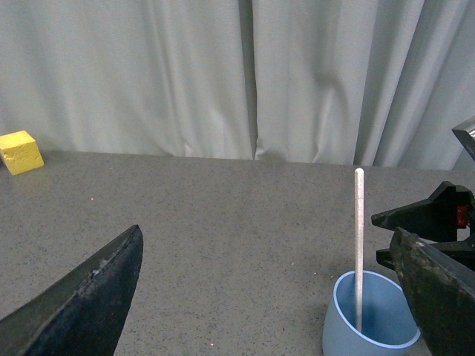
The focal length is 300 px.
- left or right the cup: right
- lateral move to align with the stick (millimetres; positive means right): 108
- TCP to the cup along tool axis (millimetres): 128
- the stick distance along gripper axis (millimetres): 135
